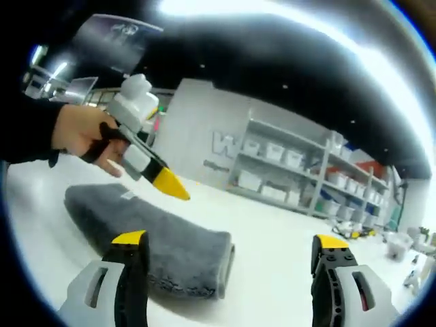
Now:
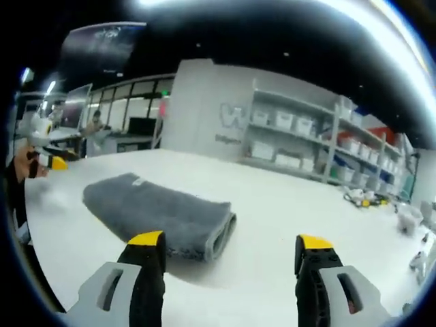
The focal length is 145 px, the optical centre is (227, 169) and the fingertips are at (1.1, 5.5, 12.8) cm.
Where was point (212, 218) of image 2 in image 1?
[212, 248]
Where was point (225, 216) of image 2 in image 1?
[226, 247]
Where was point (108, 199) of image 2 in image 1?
[93, 208]
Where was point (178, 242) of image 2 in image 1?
[181, 275]
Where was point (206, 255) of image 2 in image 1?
[218, 293]
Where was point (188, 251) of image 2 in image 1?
[195, 288]
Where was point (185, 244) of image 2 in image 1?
[189, 277]
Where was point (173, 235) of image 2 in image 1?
[173, 265]
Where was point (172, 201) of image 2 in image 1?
[166, 223]
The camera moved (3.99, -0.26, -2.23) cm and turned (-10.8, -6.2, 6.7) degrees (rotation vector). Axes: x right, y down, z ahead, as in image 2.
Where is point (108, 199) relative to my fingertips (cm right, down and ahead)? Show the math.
Match in image 1: (93, 208)
Lens distortion: too large to triangulate
Estimated depth ≈ 21.4 cm
Right of the camera ≈ -24.1 cm
Down from the camera ≈ 6.2 cm
Offset = (right, down, depth) − fingertips = (-24.1, 6.2, 21.4) − (1.1, 5.5, 12.8) = (-25.2, 0.7, 8.6) cm
Between the fingers? no
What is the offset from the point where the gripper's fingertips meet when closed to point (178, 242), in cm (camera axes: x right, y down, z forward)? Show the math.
Match in image 1: (181, 275)
Lens distortion: significant, but it mostly cancels in the depth
With the camera's turn undone = (181, 275) rotated by (10.8, 6.2, -6.7) degrees = (211, 239)
Parallax in x = 211 − 178 = 33 px
Pixels from centre = 211 − 227 = -16 px
Depth = (focal length × move right − pixels from centre × move ahead) ÷ parallax = (145 × 3.99 − (-16) × (-2.23)) ÷ 33 = (578.55 − 35.68) ÷ 33 = 542.87 ÷ 33 = 16.5 cm
Right of the camera ≈ -6.4 cm
Down from the camera ≈ 9.7 cm
Offset = (right, down, depth) − fingertips = (-6.4, 9.7, 16.5) − (1.1, 5.5, 12.8) = (-7.5, 4.2, 3.7) cm
Between the fingers? no
